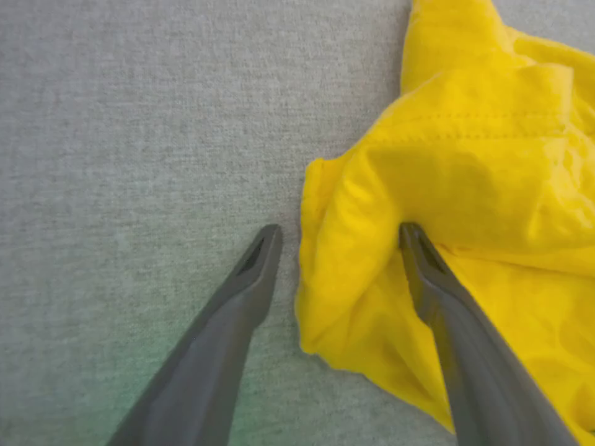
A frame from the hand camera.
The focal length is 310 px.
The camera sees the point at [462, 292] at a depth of 8 cm.
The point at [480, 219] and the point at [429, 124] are 3 cm apart.
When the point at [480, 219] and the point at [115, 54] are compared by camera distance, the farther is the point at [115, 54].
